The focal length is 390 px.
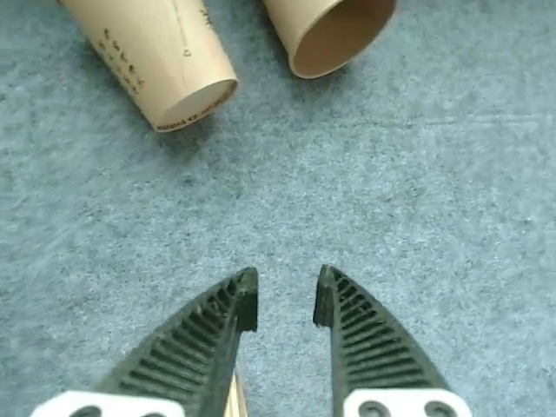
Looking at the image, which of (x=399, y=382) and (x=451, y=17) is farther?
(x=451, y=17)

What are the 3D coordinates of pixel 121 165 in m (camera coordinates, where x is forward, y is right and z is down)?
(0.237, -0.092, -0.024)

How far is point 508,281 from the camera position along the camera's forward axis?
269mm

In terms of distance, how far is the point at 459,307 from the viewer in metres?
0.258

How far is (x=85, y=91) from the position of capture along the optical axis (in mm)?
243

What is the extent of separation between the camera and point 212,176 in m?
0.247

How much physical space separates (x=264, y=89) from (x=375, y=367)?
217mm

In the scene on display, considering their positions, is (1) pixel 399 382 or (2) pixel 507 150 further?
(2) pixel 507 150

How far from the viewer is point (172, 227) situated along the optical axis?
23.5cm

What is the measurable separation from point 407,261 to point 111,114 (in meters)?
0.208

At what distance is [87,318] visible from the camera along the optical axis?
8.49 inches

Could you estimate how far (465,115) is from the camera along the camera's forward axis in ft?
0.959

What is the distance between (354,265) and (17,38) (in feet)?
0.823

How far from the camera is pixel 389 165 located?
270mm

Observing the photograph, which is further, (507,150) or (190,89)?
(507,150)

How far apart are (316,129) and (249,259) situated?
100mm

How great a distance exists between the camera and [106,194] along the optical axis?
0.760 feet

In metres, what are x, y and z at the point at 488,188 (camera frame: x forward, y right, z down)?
(0.282, 0.152, -0.011)

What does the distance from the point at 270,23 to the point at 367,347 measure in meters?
0.251

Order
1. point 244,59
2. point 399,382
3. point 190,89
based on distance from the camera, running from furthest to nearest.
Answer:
point 244,59 > point 190,89 > point 399,382

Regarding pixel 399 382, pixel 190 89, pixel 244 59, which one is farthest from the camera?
pixel 244 59

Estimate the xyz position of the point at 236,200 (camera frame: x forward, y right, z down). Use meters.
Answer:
(0.247, -0.024, -0.003)

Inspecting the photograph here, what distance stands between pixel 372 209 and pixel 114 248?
0.530ft
